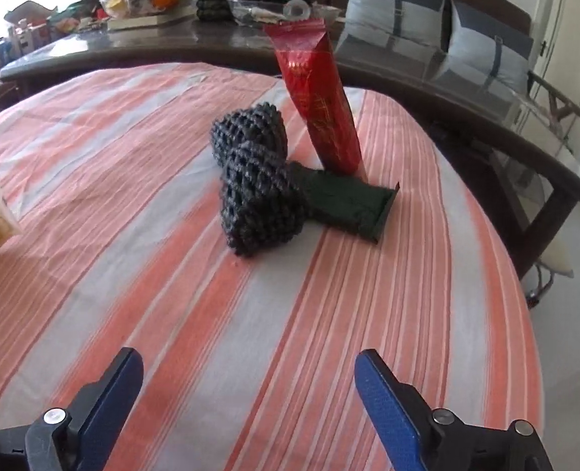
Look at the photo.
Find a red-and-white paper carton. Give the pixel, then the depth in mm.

This photo doesn't show any red-and-white paper carton.

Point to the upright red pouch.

[321, 102]

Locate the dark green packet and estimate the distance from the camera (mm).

[351, 203], 184 millimeters

